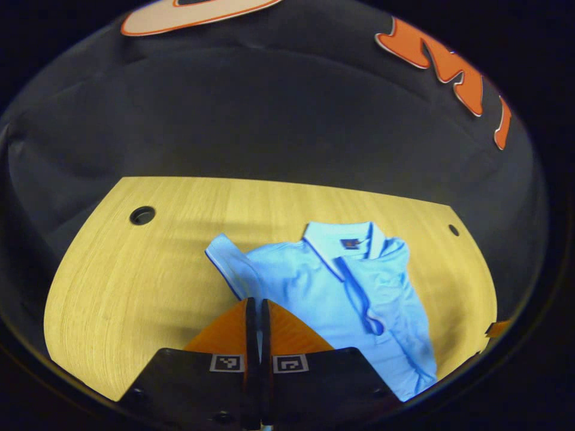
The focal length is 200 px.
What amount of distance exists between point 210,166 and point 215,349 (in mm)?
391

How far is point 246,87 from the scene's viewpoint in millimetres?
234

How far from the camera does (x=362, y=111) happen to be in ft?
0.898

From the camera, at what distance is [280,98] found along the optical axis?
258 millimetres

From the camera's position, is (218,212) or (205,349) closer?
(205,349)

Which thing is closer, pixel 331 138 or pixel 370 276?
pixel 370 276

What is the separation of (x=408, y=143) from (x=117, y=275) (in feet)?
2.013

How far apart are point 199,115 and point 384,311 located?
0.463m

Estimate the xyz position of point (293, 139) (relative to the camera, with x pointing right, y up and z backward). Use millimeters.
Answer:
(16, 161, -335)

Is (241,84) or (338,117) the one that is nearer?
(241,84)

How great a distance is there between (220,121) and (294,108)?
0.131 meters

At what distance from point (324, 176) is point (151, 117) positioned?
1.290 ft

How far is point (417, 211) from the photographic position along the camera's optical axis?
45.1 centimetres

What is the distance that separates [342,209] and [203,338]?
1.248 ft

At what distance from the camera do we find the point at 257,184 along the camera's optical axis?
43.0 cm

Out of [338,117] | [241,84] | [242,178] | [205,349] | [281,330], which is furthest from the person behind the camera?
[242,178]

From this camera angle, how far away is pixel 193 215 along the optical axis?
1.063ft

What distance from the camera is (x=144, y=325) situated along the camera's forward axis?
15.4cm

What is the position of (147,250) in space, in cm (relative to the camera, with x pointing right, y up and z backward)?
(-22.6, -6.5, -24.5)

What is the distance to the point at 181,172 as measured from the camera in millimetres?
379

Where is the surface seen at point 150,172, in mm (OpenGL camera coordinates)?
(-320, 122, -360)

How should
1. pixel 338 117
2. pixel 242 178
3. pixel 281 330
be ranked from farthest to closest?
pixel 242 178 → pixel 338 117 → pixel 281 330

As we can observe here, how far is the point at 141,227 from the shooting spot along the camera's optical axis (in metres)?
0.274
